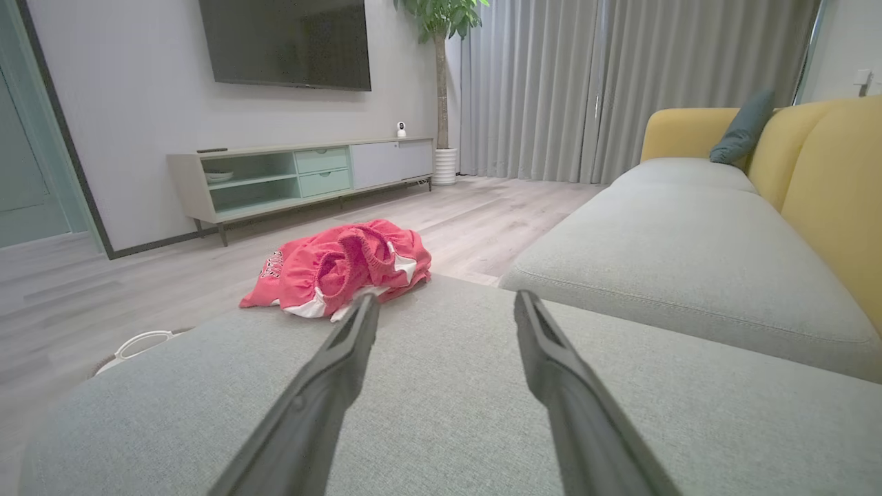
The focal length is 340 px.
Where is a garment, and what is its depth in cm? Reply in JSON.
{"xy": [342, 268], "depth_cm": 42.6}
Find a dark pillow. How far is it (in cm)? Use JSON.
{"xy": [744, 128], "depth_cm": 176.3}
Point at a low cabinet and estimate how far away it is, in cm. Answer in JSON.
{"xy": [304, 171], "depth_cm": 222.9}
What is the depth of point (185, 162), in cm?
176.1
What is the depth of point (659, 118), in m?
2.361
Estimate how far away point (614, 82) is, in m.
3.145
